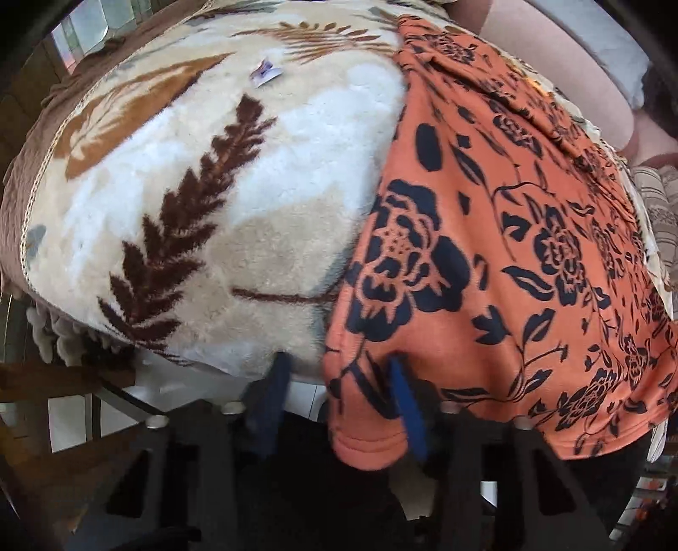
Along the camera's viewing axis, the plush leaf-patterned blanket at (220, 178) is 11.0 cm out.
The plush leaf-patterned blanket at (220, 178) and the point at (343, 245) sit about 6.9 cm from each other.
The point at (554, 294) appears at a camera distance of 12.6 cm.
